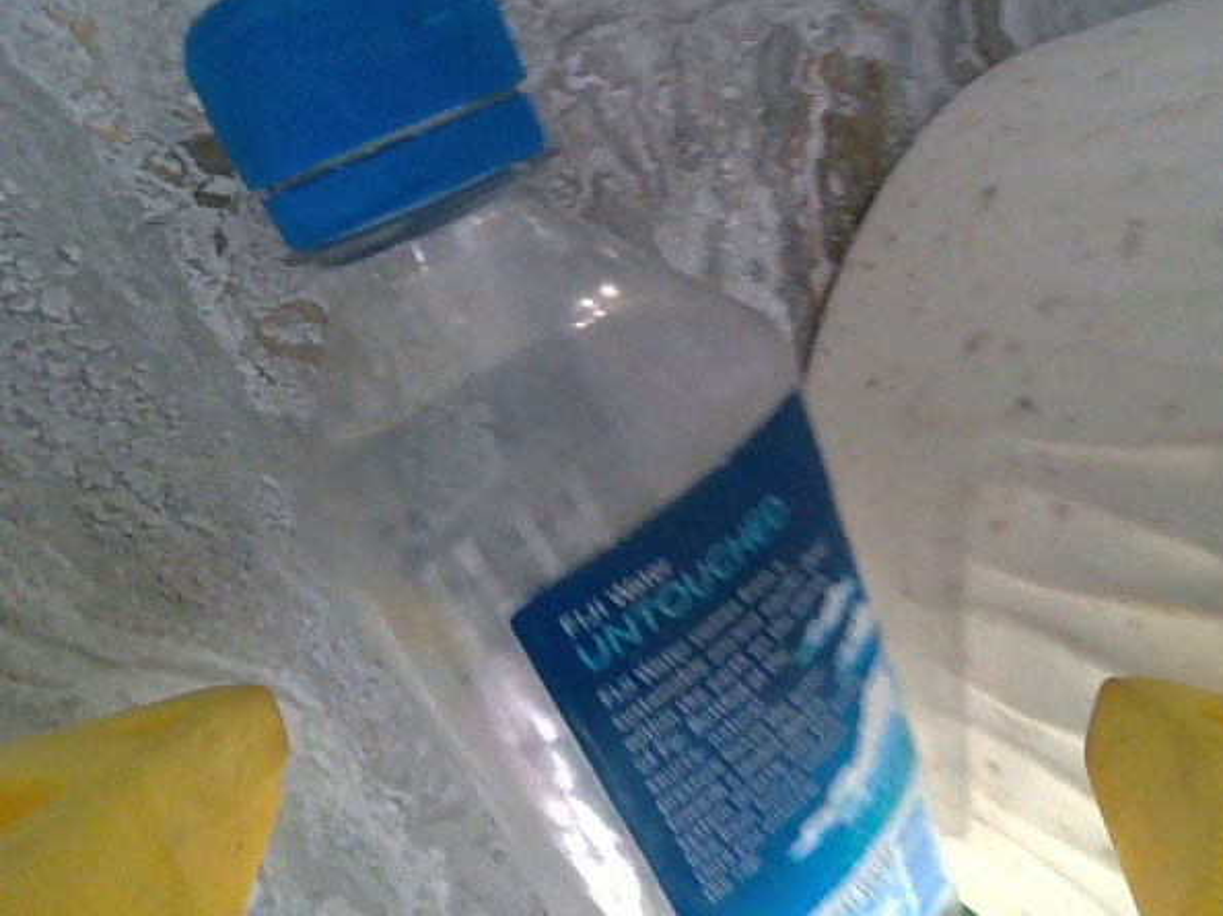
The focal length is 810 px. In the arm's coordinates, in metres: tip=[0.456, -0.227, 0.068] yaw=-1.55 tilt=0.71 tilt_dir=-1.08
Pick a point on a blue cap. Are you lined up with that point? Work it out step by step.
Blue cap: pixel (361, 73)
Where the gripper would land if it went straight down: (680, 727)
Error right in the picture ≈ -0.032 m
Error up in the picture ≈ 0.069 m
Picture right, in the arm's axes = (cos(yaw), sin(yaw)) = (cos(-1.55), sin(-1.55)) = (0.021, -1.000)
Picture up, in the arm's axes = (-sin(yaw), cos(yaw)) = (1.000, 0.021)
Move = error right × picture right + error up × picture up = -0.032 × (0.021, -1.000) + 0.069 × (1.000, 0.021) = (0.068, 0.033) m
Goal = tip + move = (0.456, -0.227) + (0.068, 0.033) = (0.524, -0.194) m
Length of the move = √(0.068² + 0.033²) = 0.076 m
Lined up (within 0.02 m)? 0.076 ≥ 0.02, so no
